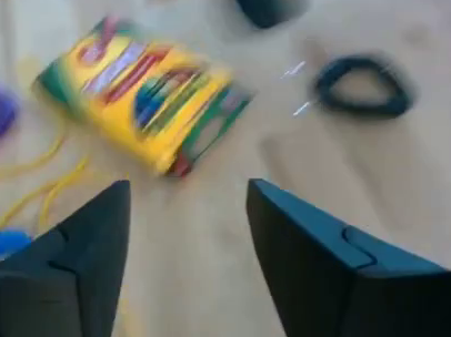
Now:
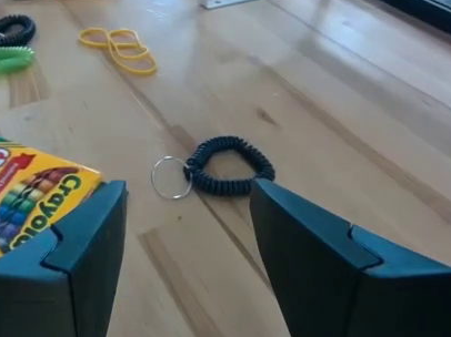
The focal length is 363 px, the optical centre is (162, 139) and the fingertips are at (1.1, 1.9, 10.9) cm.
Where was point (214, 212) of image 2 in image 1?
[337, 130]
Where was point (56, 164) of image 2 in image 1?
[186, 62]
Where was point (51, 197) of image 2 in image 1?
[181, 92]
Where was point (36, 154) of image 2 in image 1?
[170, 49]
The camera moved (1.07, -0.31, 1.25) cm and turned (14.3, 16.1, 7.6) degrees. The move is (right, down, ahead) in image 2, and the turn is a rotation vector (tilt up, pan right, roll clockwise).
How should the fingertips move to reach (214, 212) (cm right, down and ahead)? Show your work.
In image 1: (337, 130)
Lens distortion: small
Corrected for the turn = (337, 130) rotated by (-14.3, -16.1, -7.6) degrees = (229, 204)
Disparity in x = 229 - 214 = 15 px
Pixels from centre = 229 - 162 = 67 px
Depth = (focal length * move right - pixels from centre * move ahead) / disparity = (363 * 1.07 - 67 * 1.25) / 15 = (388.41 - 83.75) / 15 = 304.66 / 15 = 20.3 cm
Right of the camera = (x - centre x) * depth / focal length = (214 - 162) * 20.3 / 363 = 2.9 cm
Down from the camera = (y - centre y) * depth / focal length = (212 - 139) * 20.3 / 363 = 4.1 cm
Offset = (right, down, depth) - fingertips = (2.9, 4.1, 20.3) - (1.1, 1.9, 10.9) = (1.8, 2.2, 9.4) cm
Between the fingers? no
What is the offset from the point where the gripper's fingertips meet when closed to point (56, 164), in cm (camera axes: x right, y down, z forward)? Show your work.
In image 1: (186, 62)
Lens distortion: small
Corrected for the turn = (186, 62) rotated by (-14.3, -16.1, -7.6) degrees = (79, 158)
Disparity in x = 79 - 56 = 23 px
Pixels from centre = 79 - 162 = -83 px
Depth = (focal length * move right - pixels from centre * move ahead) / disparity = (363 * 1.07 - (-83) * 1.25) / 23 = (388.41 - (-103.75)) / 23 = 492.16 / 23 = 21.4 cm
Right of the camera = (x - centre x) * depth / focal length = (56 - 162) * 21.4 / 363 = -6.2 cm
Down from the camera = (y - centre y) * depth / focal length = (164 - 139) * 21.4 / 363 = 1.5 cm
Offset = (right, down, depth) - fingertips = (-6.2, 1.5, 21.4) - (1.1, 1.9, 10.9) = (-7.3, -0.4, 10.5) cm
Between the fingers? no
